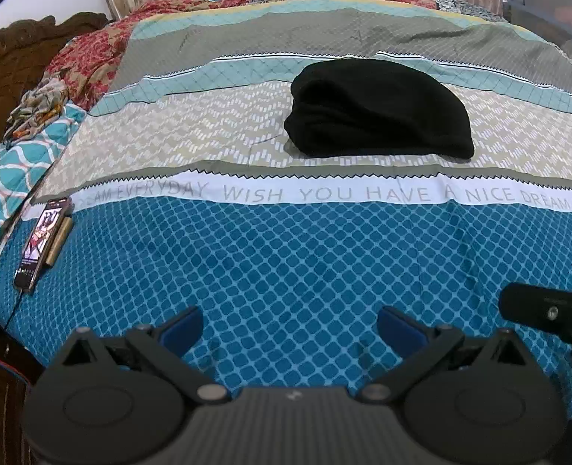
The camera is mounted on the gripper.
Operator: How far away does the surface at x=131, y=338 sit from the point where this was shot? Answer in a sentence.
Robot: In camera coordinates, the surface at x=131, y=338 has a depth of 7.9 cm.
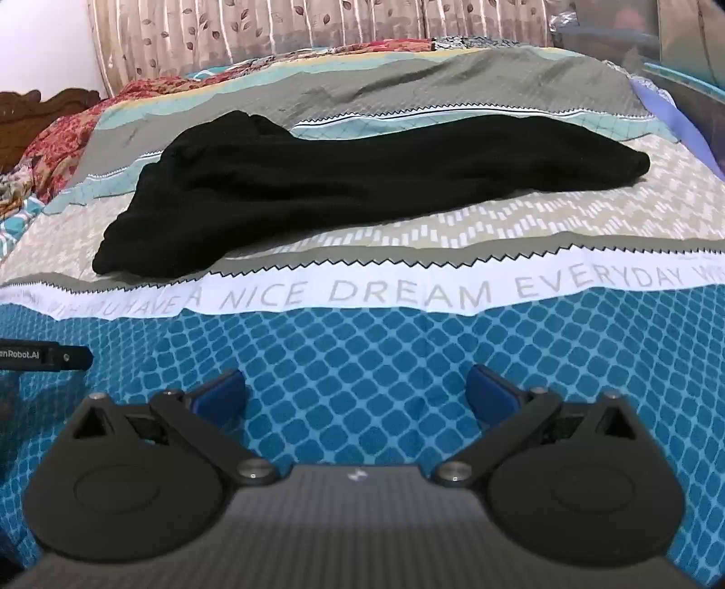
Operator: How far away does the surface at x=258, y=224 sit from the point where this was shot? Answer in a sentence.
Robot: In camera coordinates, the surface at x=258, y=224 has a depth of 21.8 cm.
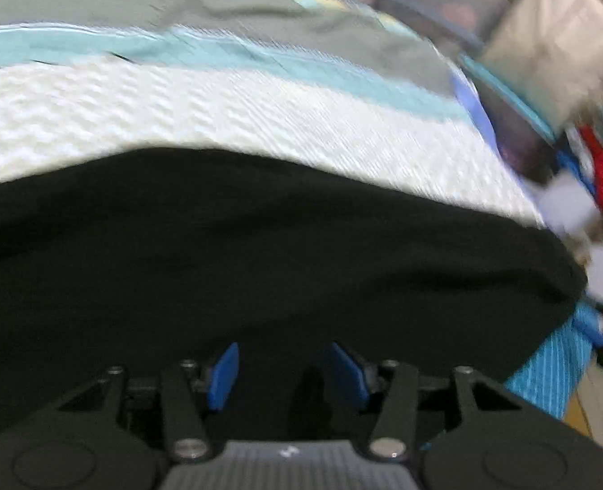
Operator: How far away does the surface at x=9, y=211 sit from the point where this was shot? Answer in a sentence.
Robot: In camera coordinates, the surface at x=9, y=211 has a depth of 15.0 cm.
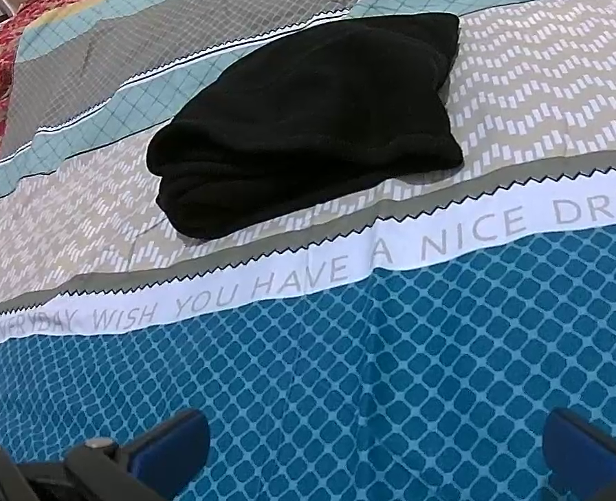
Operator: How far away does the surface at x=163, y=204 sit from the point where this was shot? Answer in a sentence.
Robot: In camera coordinates, the surface at x=163, y=204 has a depth of 38.2 cm.
